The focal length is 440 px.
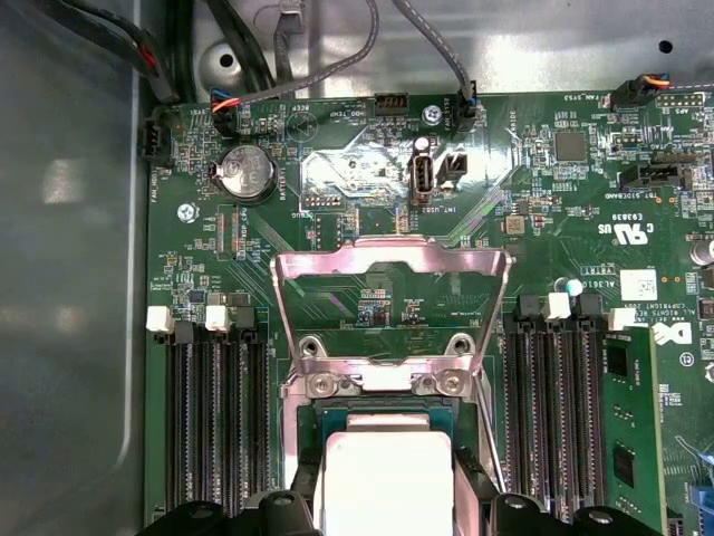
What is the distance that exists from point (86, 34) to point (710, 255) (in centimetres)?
21.6

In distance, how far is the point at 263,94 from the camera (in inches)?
5.92

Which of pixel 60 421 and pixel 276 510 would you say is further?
pixel 60 421

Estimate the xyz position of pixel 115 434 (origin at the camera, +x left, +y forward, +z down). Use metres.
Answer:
(0.083, 0.151, 0.055)

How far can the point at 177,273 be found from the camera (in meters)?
0.168

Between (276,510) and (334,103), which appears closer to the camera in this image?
(276,510)

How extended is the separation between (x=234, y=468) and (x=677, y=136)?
207 mm

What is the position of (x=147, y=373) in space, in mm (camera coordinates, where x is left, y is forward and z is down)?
(77, 163, 37)

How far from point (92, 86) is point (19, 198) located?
5.1cm

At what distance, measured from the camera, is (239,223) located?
0.553 feet

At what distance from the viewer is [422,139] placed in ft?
0.517

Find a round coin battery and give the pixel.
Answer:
(245,173)

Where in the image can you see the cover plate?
(391, 254)

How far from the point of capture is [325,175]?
169 millimetres

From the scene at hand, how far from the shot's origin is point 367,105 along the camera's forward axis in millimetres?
171

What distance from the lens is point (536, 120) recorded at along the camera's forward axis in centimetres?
16.8

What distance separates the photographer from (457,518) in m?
0.139

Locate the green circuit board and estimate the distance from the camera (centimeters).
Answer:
[335, 180], 16.9 centimeters

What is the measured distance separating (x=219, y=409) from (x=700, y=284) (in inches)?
7.21

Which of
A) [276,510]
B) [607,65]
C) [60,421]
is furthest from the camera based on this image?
[607,65]
